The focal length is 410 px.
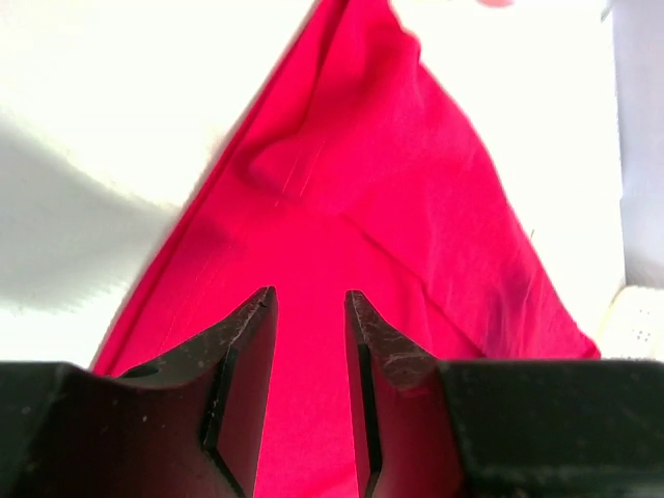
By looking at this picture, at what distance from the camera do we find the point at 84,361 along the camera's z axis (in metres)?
0.15

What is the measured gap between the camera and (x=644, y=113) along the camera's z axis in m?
0.46

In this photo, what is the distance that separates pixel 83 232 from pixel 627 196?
0.69m

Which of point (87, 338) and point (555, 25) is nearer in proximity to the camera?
point (87, 338)

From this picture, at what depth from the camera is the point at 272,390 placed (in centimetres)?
21.8

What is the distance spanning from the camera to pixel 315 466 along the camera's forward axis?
0.26 m

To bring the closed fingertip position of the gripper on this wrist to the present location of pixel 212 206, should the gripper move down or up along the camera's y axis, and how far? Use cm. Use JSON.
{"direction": "up", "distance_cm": 3.5}

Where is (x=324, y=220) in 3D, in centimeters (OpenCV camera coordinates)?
(0.0, -1.6, 20.6)

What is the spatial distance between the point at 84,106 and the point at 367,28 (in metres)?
0.12

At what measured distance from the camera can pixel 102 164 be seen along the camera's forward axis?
5.39 inches

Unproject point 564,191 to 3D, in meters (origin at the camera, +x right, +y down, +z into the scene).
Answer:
(0.245, -0.063, 0.411)

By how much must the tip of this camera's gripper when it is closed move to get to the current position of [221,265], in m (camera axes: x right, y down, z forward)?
(-0.039, -0.011, 0.028)

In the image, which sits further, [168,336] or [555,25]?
[555,25]

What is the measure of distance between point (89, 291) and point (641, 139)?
60.4 centimetres

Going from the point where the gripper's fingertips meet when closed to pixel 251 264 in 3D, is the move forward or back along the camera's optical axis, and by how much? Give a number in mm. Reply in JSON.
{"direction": "forward", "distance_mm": 38}

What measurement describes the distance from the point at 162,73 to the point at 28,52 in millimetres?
38

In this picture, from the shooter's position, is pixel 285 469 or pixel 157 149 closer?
pixel 157 149

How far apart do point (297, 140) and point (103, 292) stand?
9.4 cm

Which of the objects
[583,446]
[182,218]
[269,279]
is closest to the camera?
[583,446]

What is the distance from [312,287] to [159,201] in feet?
0.30

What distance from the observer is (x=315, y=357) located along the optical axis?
23.4cm

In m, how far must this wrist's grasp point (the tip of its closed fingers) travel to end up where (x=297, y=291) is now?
0.06

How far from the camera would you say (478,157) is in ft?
0.84

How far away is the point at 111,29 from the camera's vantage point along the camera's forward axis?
5.02 inches

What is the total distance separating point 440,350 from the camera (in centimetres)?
32.4

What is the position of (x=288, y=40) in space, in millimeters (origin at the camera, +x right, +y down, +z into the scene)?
(-15, -88, 168)

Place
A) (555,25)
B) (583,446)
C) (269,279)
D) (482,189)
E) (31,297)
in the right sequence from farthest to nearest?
(555,25) > (482,189) > (269,279) > (31,297) > (583,446)
